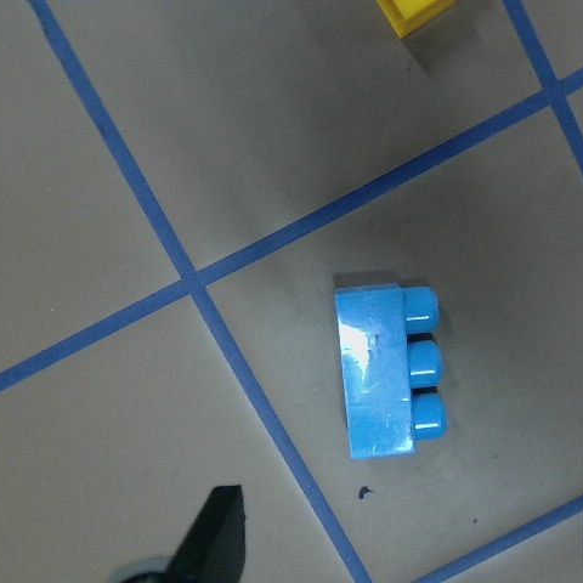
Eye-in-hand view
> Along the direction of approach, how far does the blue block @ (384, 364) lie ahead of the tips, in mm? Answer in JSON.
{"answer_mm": 152}
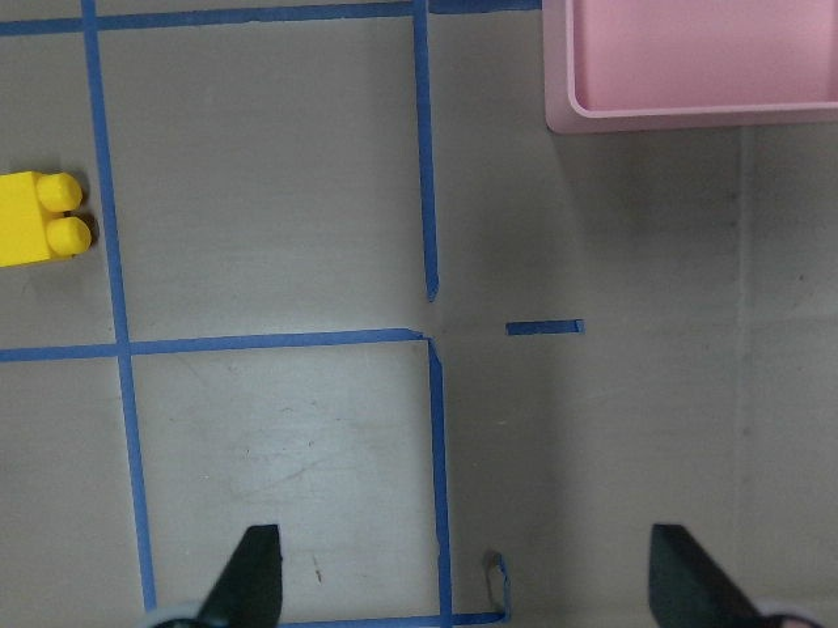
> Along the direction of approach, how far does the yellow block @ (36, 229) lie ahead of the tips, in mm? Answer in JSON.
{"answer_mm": 279}
